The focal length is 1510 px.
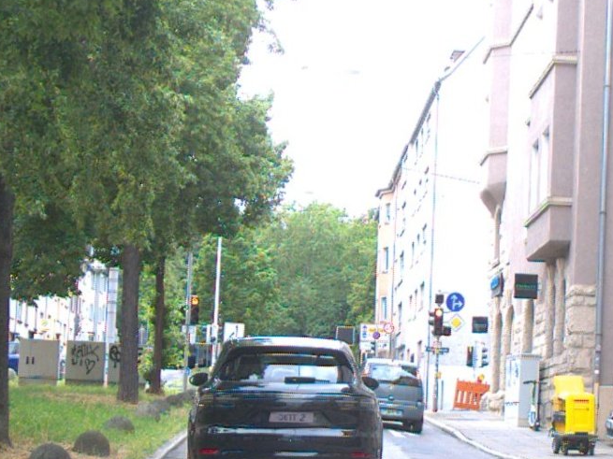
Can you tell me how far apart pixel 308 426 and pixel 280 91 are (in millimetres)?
29774

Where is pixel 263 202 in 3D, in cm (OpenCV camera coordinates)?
(-116, -67, 4054)

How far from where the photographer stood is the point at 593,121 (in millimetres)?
35379

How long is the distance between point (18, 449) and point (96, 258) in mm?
18144

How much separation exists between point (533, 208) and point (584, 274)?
4276mm

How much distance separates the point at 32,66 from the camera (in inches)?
513

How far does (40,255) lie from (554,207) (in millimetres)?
12008

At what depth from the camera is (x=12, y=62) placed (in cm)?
1299

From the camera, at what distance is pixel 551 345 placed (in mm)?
38396

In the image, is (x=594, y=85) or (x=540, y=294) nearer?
(x=594, y=85)

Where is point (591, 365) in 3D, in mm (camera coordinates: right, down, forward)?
(6547, 2975, 34587)

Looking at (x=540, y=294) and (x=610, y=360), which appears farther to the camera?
(x=540, y=294)

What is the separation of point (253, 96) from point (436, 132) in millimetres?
32489

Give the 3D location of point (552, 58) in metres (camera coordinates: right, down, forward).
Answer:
(6.11, -4.04, 37.88)

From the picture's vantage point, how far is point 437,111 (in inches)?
2742

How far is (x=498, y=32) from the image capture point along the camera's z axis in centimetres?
4787

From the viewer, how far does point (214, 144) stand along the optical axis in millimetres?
32903

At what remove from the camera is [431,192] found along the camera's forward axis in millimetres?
71647

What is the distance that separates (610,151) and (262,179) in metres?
9.57

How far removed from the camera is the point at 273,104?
4321cm
